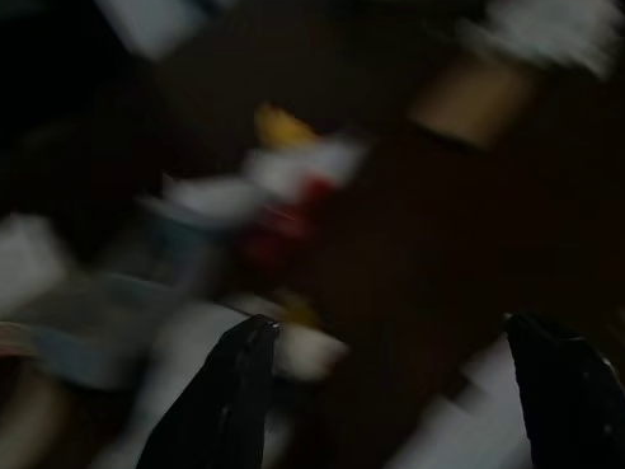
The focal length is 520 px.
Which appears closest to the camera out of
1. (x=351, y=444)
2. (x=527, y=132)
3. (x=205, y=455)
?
(x=205, y=455)

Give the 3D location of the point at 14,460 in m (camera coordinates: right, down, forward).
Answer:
(-0.128, 0.098, 0.224)

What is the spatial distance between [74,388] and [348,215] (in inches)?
6.18

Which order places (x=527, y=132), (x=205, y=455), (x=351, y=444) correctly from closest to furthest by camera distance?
(x=205, y=455) → (x=351, y=444) → (x=527, y=132)

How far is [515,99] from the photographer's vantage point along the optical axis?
288 mm

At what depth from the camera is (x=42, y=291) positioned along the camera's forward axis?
0.269m

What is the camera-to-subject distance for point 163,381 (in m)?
0.191

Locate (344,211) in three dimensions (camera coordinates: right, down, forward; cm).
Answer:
(1.7, -1.2, 27.3)

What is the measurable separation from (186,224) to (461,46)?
0.686 feet

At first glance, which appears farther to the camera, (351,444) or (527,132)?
(527,132)

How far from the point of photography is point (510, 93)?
29.2cm

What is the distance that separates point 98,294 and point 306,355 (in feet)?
0.361

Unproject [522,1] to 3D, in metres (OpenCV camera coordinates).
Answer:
(0.117, -0.130, 0.288)

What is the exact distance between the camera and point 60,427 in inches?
9.21

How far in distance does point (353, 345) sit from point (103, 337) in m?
0.107

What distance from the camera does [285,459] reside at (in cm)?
19.6

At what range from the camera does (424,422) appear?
0.188 m

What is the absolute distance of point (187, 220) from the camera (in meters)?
0.263

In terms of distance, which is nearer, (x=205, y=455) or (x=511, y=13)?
(x=205, y=455)

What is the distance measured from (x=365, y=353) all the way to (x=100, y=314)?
0.120 metres

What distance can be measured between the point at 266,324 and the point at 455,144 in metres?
0.207

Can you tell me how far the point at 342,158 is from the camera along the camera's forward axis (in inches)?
11.82
